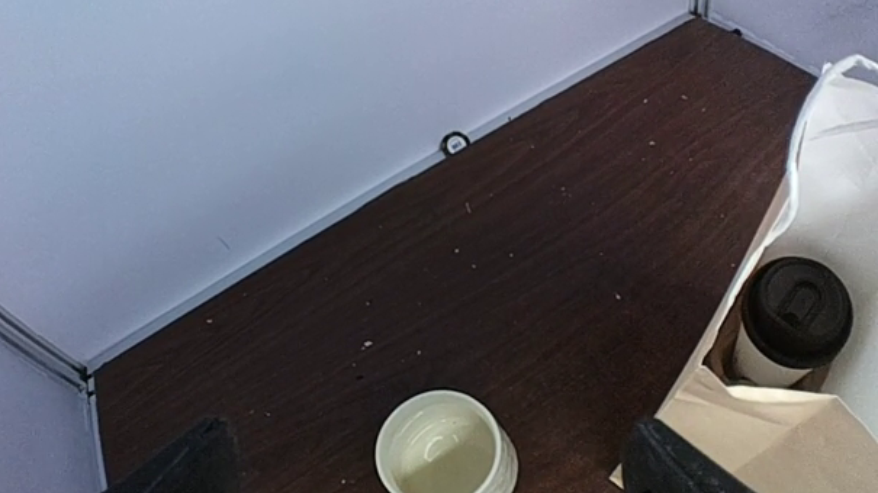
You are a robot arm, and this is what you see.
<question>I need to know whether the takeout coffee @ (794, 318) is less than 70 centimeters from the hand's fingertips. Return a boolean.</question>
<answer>True</answer>
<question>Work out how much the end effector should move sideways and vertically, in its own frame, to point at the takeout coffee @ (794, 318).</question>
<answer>24.4 centimeters to the right, then 9.1 centimeters down</answer>
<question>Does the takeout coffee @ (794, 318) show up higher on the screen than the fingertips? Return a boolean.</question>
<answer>True</answer>
